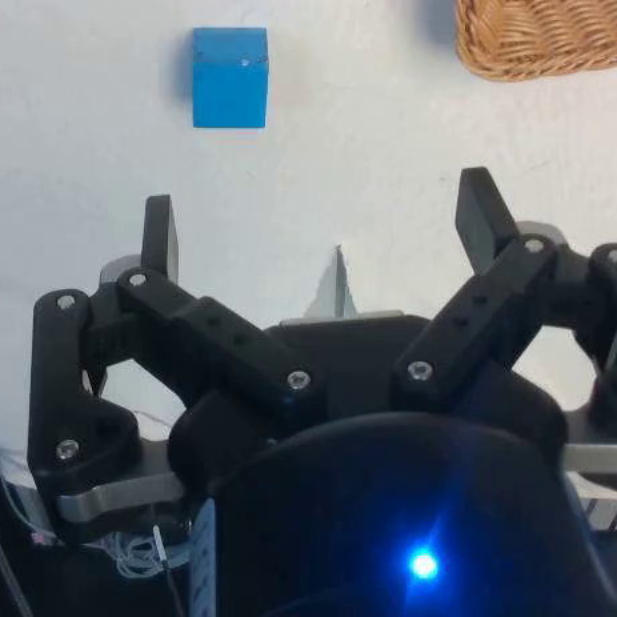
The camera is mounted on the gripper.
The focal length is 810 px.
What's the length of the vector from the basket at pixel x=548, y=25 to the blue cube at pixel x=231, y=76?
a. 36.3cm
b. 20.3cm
b
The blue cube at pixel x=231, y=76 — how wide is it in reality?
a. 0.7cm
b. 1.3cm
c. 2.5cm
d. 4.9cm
d
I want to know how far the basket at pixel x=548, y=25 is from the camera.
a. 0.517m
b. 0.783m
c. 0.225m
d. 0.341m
a
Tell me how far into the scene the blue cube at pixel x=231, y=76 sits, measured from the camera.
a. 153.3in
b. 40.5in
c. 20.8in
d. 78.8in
c
